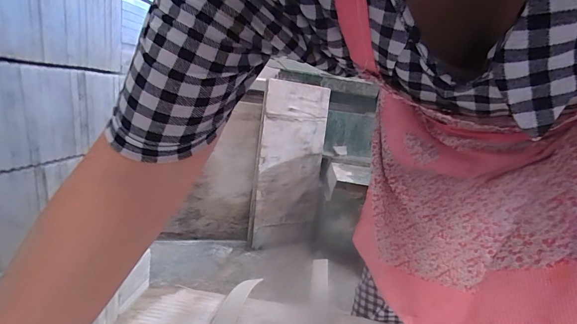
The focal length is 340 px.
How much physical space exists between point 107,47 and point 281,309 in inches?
20.53

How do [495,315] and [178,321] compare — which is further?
[178,321]

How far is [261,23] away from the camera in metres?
0.224

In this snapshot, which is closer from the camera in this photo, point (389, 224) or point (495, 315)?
point (495, 315)

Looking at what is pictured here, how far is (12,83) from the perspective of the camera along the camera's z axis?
310 millimetres

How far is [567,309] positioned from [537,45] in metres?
0.275

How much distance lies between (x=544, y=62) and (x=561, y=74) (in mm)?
11

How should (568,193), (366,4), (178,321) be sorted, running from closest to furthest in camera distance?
(366,4), (568,193), (178,321)

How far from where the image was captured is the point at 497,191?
0.398 m

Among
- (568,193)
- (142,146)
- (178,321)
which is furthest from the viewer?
(178,321)

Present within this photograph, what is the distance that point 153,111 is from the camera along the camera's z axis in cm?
22.3

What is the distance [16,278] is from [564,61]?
0.344 meters

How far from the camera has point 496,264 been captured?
34.7cm

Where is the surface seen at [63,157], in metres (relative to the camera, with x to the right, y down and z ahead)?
(-0.253, -0.005, 0.387)

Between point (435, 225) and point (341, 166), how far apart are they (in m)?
1.017

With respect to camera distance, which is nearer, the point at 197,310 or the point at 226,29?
the point at 226,29

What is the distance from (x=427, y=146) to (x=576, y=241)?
0.603 ft

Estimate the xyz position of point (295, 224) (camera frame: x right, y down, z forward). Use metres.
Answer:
(0.031, 0.270, 1.486)

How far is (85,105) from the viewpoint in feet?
1.322

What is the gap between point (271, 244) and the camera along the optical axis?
4.646 feet

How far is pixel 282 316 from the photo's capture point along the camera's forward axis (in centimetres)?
63.1

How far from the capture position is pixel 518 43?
0.558ft

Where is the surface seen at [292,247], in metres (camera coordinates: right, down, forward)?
(0.018, 0.360, 1.441)
